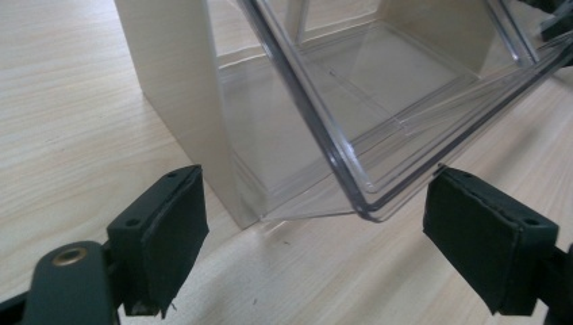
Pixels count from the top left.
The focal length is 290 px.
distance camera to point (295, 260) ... 14.4 cm
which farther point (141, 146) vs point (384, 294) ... Point (141, 146)
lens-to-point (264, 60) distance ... 24.1 cm
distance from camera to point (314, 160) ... 18.4 cm
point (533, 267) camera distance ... 6.4 cm
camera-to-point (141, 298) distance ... 6.6 cm
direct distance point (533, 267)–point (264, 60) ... 22.0 cm
